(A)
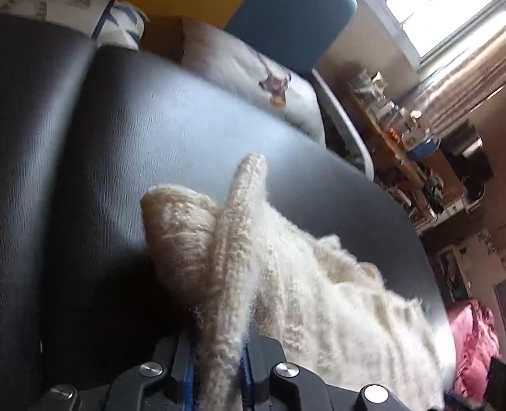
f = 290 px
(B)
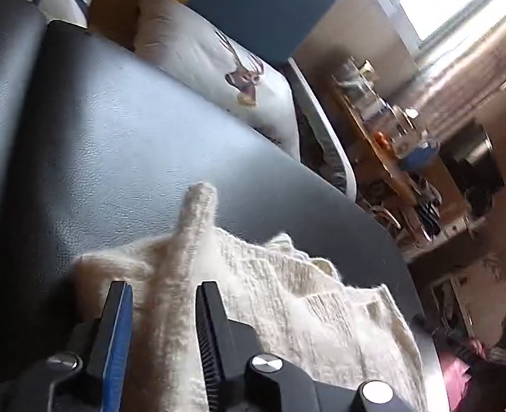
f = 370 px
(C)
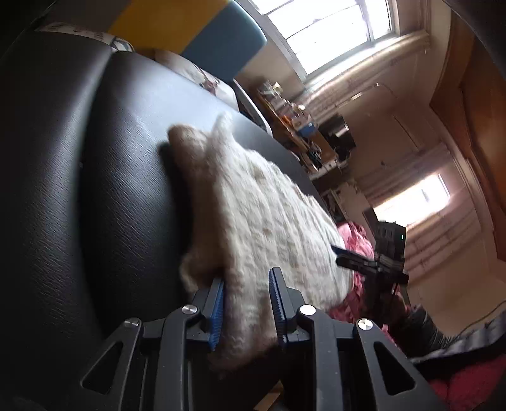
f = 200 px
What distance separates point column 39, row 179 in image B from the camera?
19.4 centimeters from the camera.
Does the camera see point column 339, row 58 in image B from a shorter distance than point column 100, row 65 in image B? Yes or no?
no
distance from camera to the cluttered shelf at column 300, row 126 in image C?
164.4 centimeters from the camera.
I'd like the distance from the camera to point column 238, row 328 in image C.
Depth: 10.5 centimeters.
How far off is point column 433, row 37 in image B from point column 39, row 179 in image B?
~192.5 centimeters
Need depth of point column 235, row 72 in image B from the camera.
Somewhere near 78.7 centimeters.
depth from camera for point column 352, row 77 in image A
That's 136.2 centimeters.
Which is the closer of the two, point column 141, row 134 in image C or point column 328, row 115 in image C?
Point column 141, row 134 in image C is in front.
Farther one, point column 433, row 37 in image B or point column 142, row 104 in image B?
Point column 433, row 37 in image B, by depth.
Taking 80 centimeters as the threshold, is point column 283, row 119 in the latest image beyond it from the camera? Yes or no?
yes
